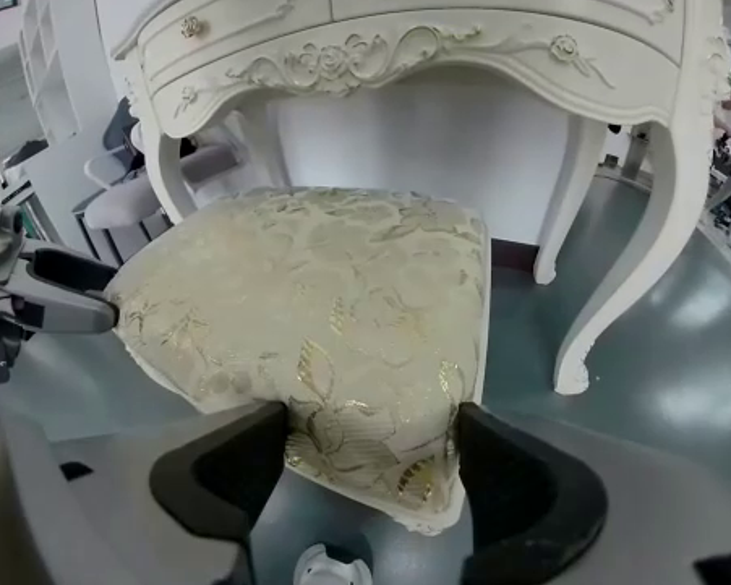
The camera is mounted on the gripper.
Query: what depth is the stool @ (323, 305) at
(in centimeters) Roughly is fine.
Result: About 11 cm
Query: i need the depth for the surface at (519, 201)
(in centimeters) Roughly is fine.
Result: About 62 cm
